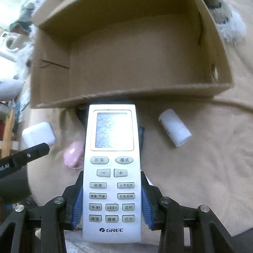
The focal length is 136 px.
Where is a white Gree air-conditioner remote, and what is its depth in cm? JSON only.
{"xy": [112, 175], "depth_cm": 10.0}
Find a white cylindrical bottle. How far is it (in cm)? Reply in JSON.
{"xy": [174, 127], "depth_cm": 15.1}
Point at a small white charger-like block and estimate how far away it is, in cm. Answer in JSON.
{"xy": [38, 134], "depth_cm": 16.2}
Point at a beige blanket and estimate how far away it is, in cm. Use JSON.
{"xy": [223, 163], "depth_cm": 13.4}
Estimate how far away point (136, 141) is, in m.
0.11
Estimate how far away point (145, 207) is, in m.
0.08
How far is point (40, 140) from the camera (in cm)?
16.4
